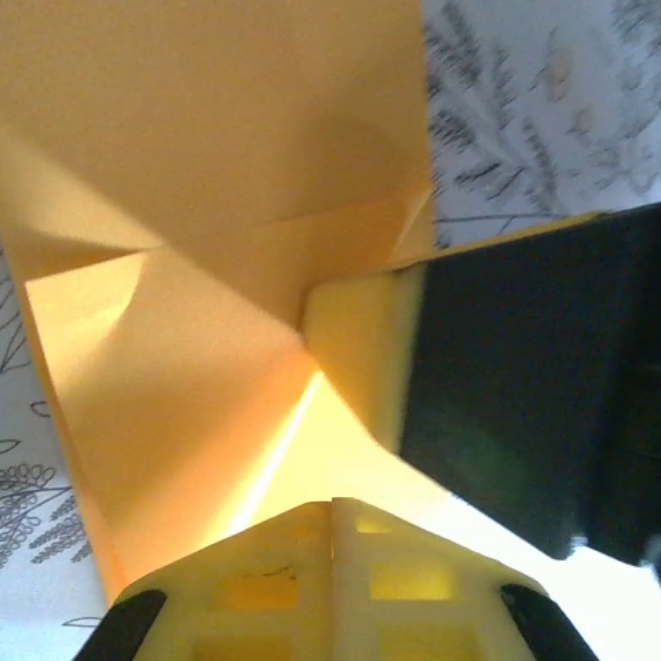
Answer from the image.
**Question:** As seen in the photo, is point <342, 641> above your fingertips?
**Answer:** No.

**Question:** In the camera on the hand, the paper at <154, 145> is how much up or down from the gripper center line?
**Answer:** Estimate: 2.3 inches up.

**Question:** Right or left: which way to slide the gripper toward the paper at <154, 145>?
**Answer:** left

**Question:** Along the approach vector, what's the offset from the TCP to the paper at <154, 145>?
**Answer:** About 1.5 inches.

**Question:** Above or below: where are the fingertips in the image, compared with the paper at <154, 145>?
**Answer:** The fingertips appear below the paper at <154, 145> in the image.

